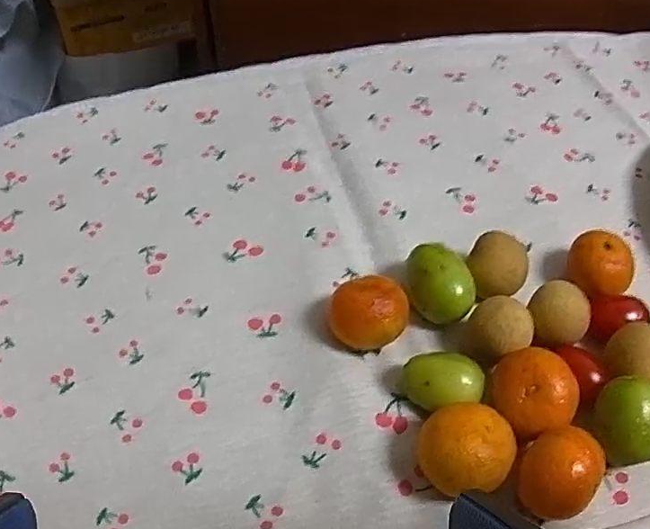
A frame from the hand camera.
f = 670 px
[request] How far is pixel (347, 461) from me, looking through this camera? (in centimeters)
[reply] 23.4 cm.
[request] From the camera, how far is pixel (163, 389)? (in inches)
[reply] 10.1 in.
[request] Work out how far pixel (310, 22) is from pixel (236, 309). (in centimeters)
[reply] 26.8 cm.
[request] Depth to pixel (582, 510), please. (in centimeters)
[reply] 20.8 cm.
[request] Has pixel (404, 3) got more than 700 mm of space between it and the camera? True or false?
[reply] False.
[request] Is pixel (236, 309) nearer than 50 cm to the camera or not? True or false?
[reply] True.
